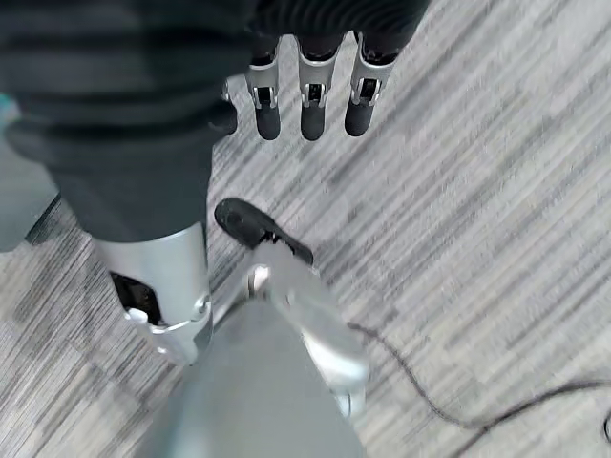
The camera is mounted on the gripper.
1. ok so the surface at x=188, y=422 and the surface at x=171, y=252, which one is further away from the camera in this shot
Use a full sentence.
Comparing how far the surface at x=188, y=422 and the surface at x=171, y=252 are from the camera, the farther is the surface at x=188, y=422.
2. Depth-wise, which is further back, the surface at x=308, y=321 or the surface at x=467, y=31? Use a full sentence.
Between the surface at x=308, y=321 and the surface at x=467, y=31, the greater distance from the camera belongs to the surface at x=467, y=31.
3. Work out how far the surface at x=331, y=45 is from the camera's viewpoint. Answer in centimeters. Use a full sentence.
Relative to the camera, the surface at x=331, y=45 sits at a depth of 10.9 cm.
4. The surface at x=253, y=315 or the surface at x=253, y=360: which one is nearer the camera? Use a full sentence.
Weighing the surface at x=253, y=315 against the surface at x=253, y=360 for camera distance, the nearer is the surface at x=253, y=360.
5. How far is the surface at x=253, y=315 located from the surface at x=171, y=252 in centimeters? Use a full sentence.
Measured point to point, the surface at x=253, y=315 and the surface at x=171, y=252 are 15.8 cm apart.
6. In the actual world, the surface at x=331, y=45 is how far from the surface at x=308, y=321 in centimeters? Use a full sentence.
Taking depth into account, the surface at x=331, y=45 and the surface at x=308, y=321 are 18.3 cm apart.
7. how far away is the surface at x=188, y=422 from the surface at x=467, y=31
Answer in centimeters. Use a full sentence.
distance from the surface at x=467, y=31 to the surface at x=188, y=422 is roughly 62.0 cm
